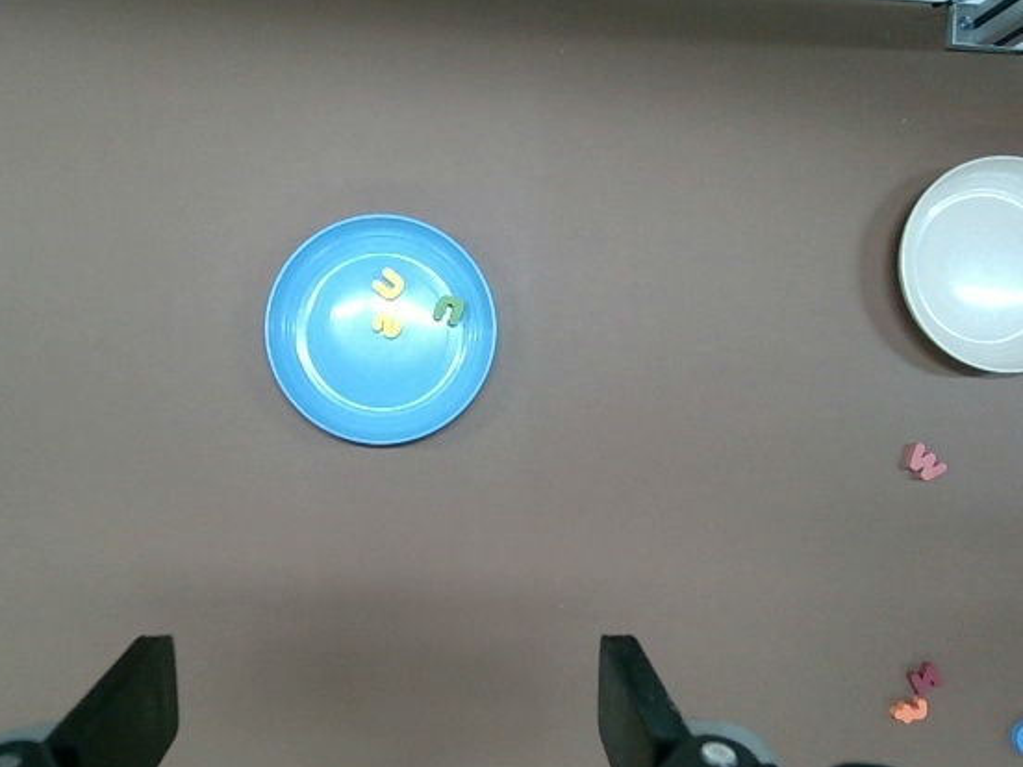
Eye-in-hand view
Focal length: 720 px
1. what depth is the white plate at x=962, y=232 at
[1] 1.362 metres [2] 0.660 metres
2
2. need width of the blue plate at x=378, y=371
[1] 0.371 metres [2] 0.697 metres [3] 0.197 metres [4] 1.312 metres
3
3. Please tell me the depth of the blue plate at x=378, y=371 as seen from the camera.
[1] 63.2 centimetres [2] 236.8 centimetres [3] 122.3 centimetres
1
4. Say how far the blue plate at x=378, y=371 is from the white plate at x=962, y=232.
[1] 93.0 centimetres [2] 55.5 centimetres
2
